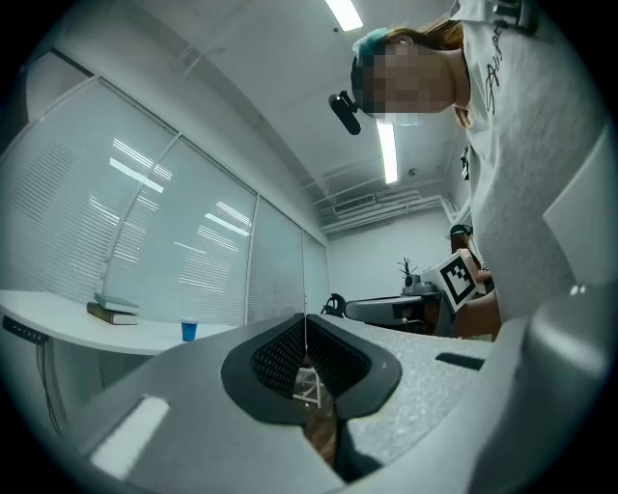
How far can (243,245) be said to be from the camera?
1383 mm

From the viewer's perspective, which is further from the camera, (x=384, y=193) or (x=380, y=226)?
(x=380, y=226)

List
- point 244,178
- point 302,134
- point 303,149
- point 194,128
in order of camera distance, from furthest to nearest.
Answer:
point 303,149, point 302,134, point 244,178, point 194,128

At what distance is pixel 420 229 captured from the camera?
2691 millimetres

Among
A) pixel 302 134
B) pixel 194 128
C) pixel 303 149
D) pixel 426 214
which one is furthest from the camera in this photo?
pixel 426 214

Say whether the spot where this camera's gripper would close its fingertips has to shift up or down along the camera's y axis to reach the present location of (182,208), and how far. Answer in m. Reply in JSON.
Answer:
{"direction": "up", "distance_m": 0.302}

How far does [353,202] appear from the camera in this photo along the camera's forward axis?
2917 millimetres

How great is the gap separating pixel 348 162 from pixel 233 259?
248.3cm

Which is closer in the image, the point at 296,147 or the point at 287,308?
the point at 287,308

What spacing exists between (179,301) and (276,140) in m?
2.535

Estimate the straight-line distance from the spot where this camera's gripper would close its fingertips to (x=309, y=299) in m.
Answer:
2.271

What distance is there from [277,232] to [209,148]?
1273 mm

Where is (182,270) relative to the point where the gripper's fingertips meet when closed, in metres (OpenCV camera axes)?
(-0.876, 0.149, 0.705)

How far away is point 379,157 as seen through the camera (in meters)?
2.290

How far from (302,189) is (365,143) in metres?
1.534

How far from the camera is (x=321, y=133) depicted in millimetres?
1965

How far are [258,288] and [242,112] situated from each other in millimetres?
2457

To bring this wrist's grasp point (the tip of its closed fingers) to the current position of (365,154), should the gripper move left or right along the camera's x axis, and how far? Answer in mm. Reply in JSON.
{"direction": "right", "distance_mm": 1028}

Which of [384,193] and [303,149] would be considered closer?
[303,149]

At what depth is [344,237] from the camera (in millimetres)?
3527

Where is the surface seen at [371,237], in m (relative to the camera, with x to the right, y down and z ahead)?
(1.471, -0.085, 3.190)

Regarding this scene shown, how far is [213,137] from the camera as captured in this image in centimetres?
121.2

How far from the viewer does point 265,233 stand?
5.535 ft

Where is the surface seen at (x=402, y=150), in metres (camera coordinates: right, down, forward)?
(1.658, -1.605, 2.033)

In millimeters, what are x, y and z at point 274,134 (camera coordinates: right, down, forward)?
(-531, -1742, 2024)

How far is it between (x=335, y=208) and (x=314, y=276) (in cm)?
150.7

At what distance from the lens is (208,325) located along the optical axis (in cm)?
80.9
